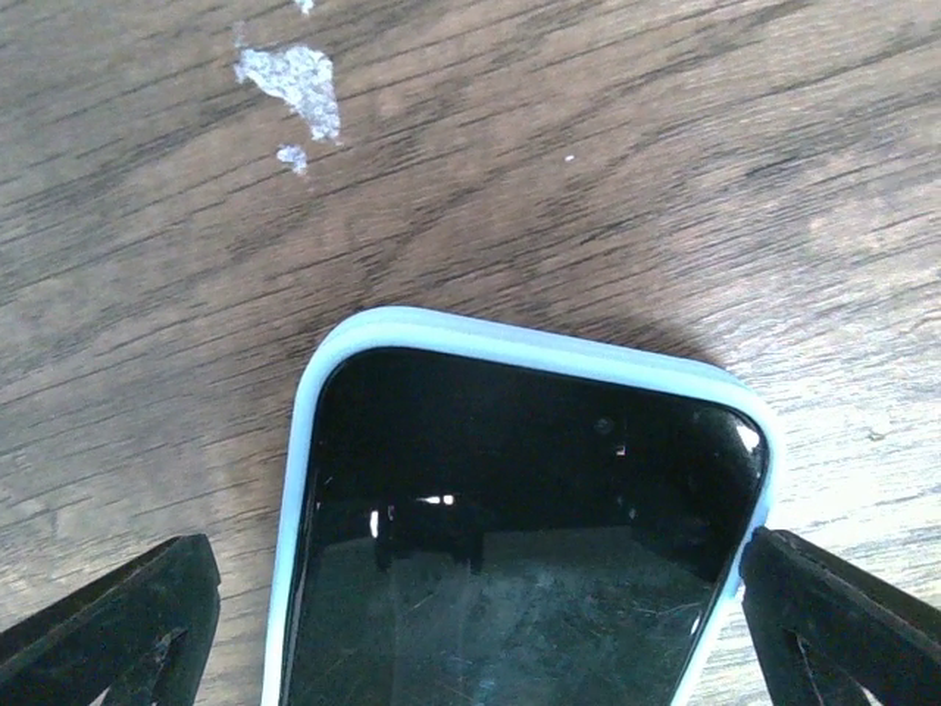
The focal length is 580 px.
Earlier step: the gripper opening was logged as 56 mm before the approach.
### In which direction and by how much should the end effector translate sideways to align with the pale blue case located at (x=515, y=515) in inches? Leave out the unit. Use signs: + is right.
0.2

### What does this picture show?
A glossy black, rounded-corner device with a pale blue edge lies on a brown wood-grain surface between two dark gripper fingers.

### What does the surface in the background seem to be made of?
It seems to be made of wood or a wood-look laminate.

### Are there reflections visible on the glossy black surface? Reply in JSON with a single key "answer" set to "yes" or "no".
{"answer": "yes"}

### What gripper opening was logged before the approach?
56 mm

